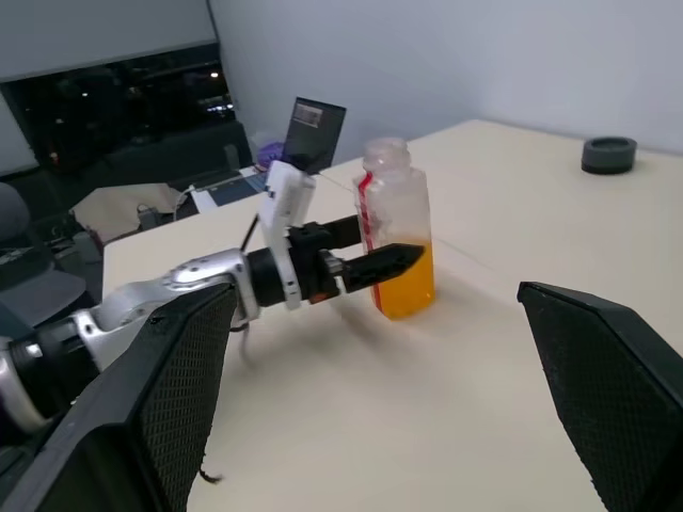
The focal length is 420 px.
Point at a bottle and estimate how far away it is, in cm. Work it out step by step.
Location: (392, 196)
Opposite edges: (385, 139), (406, 316)
Size in pixels = √((406 - 385)² + (316 - 139)²) = 178 px
True size ≈ 15.7 cm
Distance from the camera = focal length · true size / size in pixels = 420 · 15.7 / 178 = 37.0 cm
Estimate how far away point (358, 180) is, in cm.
35.4
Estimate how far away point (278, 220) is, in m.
0.302
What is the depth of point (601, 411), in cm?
7.2
